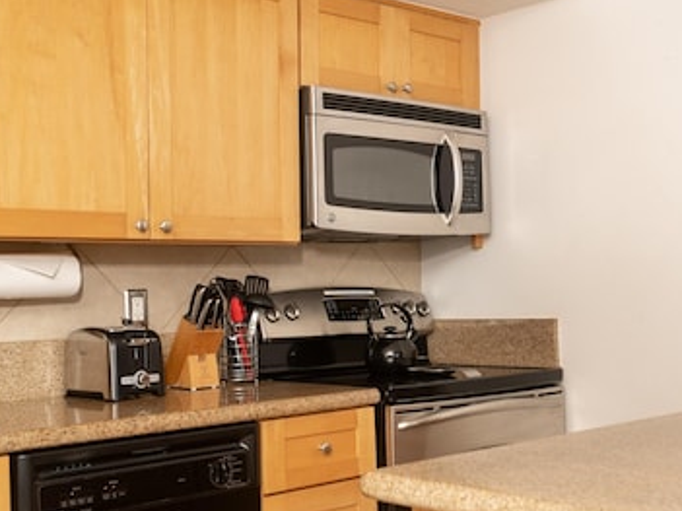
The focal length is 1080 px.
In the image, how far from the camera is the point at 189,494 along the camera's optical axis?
97.5 inches

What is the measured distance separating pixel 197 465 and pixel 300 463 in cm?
32

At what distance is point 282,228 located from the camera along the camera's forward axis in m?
3.09

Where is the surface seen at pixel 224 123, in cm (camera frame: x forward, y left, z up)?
(296, 32, 36)

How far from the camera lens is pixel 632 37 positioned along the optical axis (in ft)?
10.5

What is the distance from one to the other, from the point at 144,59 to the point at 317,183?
2.06 feet

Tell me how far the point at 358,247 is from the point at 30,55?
4.78 ft

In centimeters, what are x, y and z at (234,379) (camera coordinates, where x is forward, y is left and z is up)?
(317, 31, -36)

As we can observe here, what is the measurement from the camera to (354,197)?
3.23 metres

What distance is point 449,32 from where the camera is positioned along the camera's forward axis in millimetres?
3573

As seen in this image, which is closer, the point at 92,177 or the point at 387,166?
the point at 92,177

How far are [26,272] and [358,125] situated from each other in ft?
3.46

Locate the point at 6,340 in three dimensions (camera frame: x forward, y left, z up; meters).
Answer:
(2.86, 0.87, -0.22)

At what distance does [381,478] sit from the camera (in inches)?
61.1

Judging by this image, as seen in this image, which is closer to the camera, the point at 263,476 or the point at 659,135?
the point at 263,476

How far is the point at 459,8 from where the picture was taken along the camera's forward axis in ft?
11.6

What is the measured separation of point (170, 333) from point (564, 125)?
1.38 m

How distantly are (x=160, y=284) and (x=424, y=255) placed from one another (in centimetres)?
109

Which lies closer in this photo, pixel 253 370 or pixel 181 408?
pixel 181 408

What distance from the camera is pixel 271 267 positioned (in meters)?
3.48

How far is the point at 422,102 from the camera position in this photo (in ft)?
11.3
